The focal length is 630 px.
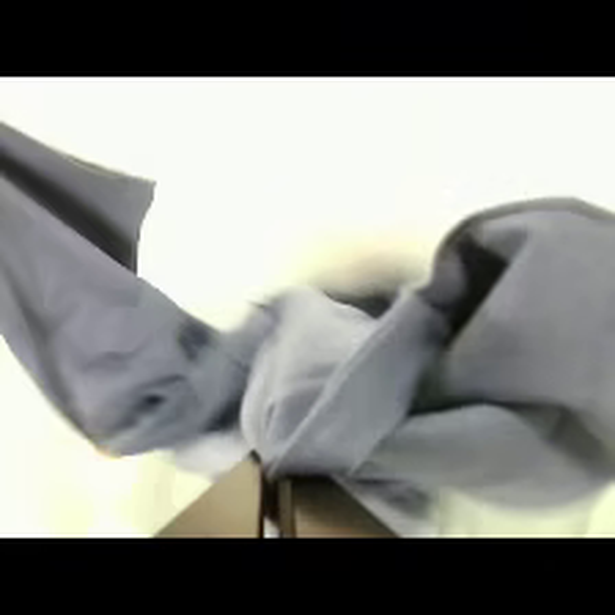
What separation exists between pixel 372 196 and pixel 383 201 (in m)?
0.012

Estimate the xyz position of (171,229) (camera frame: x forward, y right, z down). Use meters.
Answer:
(0.539, -0.082, -0.097)

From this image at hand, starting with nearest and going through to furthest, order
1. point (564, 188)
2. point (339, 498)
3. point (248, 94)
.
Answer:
point (339, 498), point (564, 188), point (248, 94)

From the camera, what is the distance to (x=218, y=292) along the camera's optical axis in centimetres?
50.4

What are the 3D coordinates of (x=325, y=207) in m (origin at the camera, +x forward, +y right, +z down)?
(0.441, 0.041, -0.094)

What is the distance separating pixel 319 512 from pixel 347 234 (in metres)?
0.311

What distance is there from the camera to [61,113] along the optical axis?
0.638m

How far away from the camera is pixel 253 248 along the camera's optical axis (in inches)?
19.05

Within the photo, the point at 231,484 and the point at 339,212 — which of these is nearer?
the point at 231,484

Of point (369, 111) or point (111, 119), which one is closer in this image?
point (369, 111)

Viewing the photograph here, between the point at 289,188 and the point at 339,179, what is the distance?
0.043 metres

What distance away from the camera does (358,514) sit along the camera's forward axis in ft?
0.464

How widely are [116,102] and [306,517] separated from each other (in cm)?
53.4

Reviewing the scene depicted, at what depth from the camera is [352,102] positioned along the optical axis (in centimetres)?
42.0

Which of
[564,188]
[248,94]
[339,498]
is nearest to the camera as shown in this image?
[339,498]

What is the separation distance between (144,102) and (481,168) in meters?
0.321

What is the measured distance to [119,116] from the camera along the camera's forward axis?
58.3cm

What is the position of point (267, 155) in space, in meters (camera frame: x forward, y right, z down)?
(0.470, 0.000, -0.140)

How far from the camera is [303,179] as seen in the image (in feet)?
1.481

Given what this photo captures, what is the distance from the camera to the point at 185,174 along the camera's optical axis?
20.83 inches

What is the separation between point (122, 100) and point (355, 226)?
11.30 inches

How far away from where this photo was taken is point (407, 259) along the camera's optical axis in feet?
1.332

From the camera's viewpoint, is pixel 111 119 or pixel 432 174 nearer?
pixel 432 174
